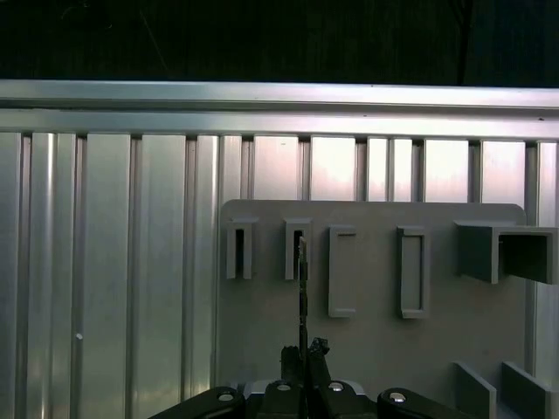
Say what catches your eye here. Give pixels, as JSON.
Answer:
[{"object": "ram", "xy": [303, 289]}]

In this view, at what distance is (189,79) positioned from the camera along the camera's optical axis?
103.4 centimetres

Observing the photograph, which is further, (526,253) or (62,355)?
(62,355)

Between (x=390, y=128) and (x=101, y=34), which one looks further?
(x=101, y=34)

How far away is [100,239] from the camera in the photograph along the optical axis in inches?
9.46

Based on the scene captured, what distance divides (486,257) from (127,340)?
0.786 feet

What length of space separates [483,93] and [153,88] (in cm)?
22.9

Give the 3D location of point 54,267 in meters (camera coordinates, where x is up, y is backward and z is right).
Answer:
(-0.037, -0.240, -0.157)

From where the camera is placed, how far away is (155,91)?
0.239 meters

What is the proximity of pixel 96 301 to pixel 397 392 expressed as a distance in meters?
0.212

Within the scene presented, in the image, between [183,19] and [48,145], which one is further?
[183,19]

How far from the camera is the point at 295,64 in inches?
40.75

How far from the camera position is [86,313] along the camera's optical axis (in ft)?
0.790

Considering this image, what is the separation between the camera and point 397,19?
3.411 feet

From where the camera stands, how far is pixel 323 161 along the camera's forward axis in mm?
239

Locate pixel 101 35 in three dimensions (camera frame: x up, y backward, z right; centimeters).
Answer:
(54.2, -103.7, -53.4)

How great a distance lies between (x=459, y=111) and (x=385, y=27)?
0.961 metres

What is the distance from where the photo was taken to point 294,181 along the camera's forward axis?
23.9cm
